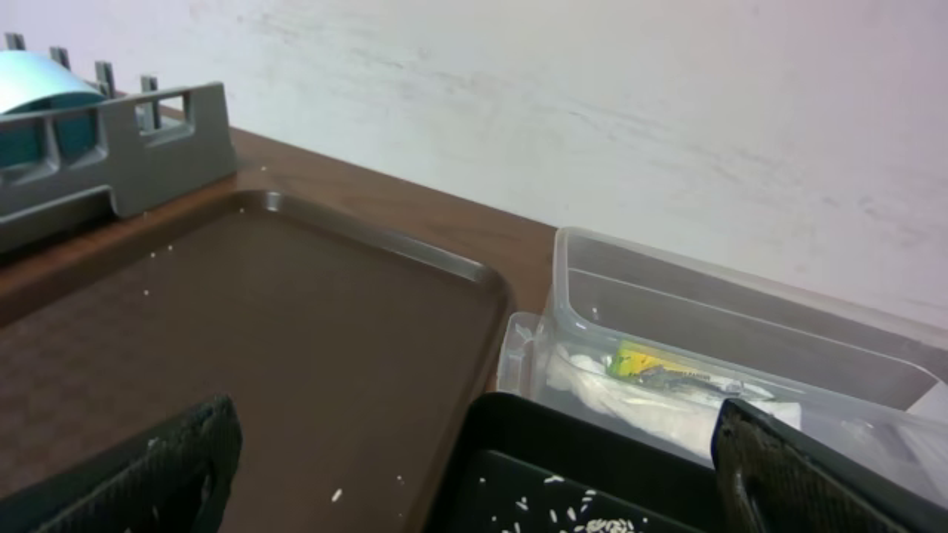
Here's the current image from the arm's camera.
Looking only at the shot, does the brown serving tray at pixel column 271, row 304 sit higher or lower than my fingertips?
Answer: Higher
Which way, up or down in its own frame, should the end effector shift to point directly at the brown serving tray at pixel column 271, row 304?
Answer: Down
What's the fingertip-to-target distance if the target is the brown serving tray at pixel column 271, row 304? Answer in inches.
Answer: About 12.2 in
